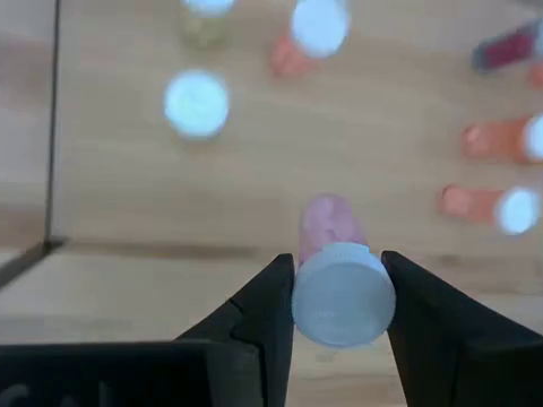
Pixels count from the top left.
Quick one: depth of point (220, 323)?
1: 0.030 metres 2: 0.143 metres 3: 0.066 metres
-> 3
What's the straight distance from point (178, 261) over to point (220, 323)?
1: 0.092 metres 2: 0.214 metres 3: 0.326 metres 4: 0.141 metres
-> 2
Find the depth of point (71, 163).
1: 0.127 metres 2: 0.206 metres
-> 2
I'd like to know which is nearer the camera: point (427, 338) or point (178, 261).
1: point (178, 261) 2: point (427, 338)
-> 2
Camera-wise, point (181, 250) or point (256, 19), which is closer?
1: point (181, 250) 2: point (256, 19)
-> 2
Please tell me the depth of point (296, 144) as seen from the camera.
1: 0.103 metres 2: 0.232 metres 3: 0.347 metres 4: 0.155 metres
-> 2
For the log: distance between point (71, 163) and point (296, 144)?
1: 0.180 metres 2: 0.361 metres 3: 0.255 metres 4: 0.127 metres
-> 4
